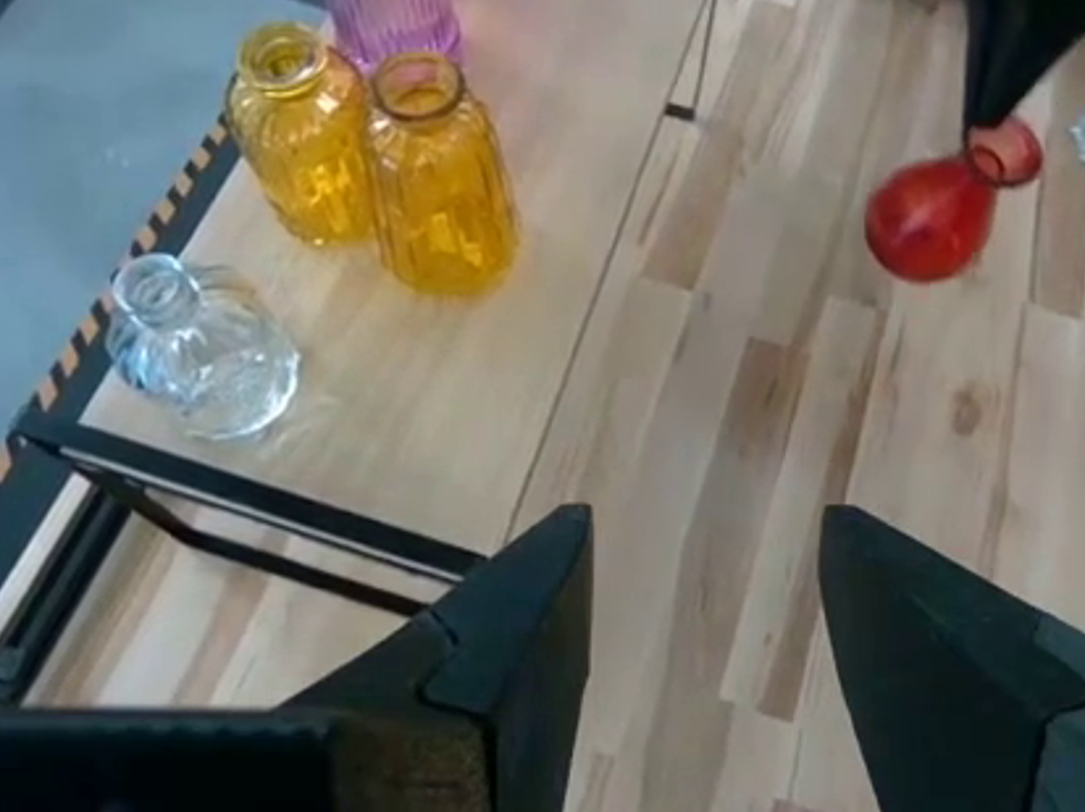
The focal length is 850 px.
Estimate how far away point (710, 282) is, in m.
0.594
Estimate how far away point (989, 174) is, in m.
0.415
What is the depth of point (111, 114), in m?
1.623
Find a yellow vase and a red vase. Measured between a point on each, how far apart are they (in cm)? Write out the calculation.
Yellow vase: at (445, 235), depth: about 37.2 cm
Red vase: at (936, 195), depth: about 44.9 cm
Difference in the image plane: about 24.4 cm
Depth difference = 44.9 - 37.2 = 7.7 cm
Straight-line distance = sqrt(difference in the image plane^2 + depth difference^2) = sqrt(24.4^2 + 7.7^2) = 25.6 cm
